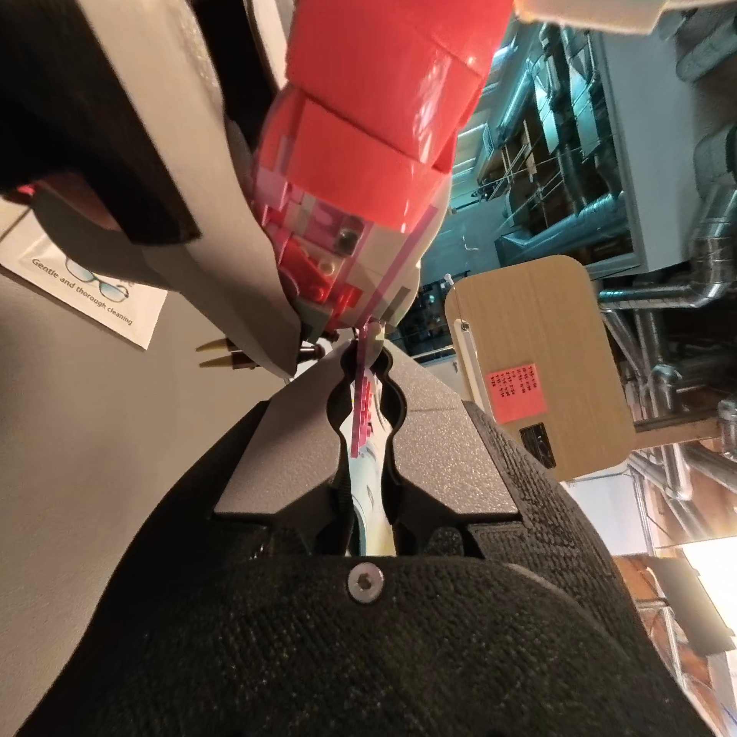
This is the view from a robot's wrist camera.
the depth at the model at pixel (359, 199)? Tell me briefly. It's 7.2 centimeters away.
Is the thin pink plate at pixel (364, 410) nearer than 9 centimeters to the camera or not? no
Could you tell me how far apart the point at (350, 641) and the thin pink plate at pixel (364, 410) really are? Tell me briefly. The distance is about 8.3 centimeters.
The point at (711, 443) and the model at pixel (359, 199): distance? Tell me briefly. About 425.2 centimeters, straight-line.
